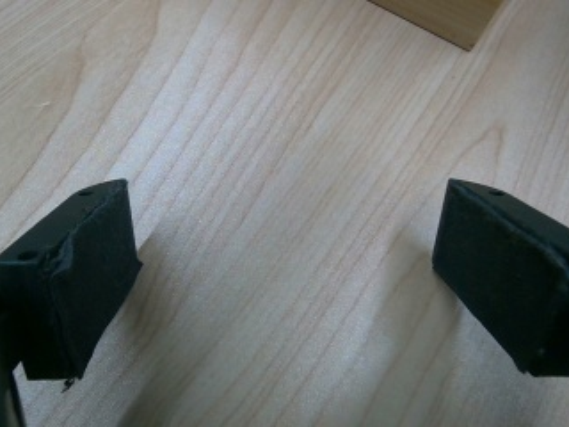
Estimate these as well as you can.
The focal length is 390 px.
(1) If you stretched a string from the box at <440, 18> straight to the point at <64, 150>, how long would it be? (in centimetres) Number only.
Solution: 12.9
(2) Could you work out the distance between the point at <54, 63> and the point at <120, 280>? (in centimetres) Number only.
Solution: 9.1
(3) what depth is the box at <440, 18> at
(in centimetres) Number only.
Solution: 13.4
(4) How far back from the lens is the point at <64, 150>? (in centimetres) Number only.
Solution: 11.1
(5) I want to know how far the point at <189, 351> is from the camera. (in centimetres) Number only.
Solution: 9.1
